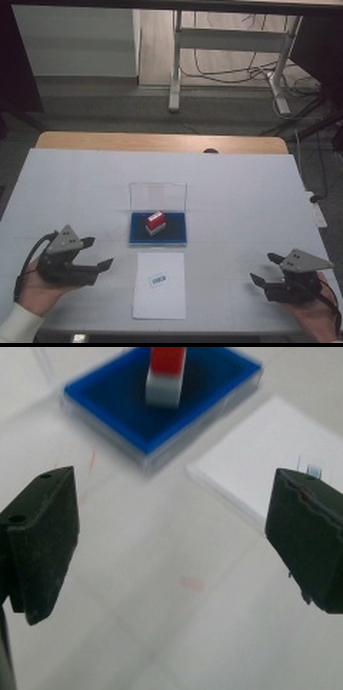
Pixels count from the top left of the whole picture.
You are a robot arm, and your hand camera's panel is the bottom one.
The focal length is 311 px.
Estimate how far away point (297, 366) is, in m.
0.273
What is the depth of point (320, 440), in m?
0.225
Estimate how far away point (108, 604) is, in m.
0.155
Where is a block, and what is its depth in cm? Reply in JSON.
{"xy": [165, 376], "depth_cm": 20.8}
